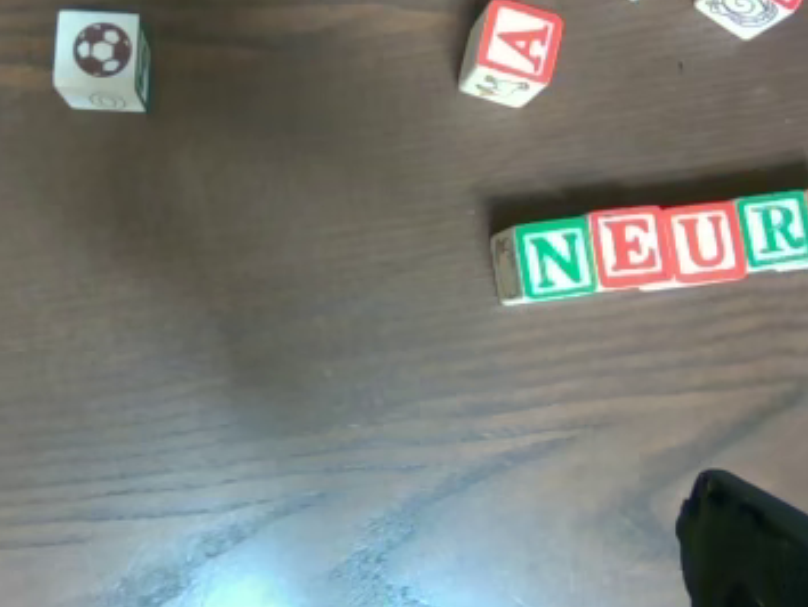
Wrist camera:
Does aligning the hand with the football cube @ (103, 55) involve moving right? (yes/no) no
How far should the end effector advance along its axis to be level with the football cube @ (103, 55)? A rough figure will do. 21 cm or so.
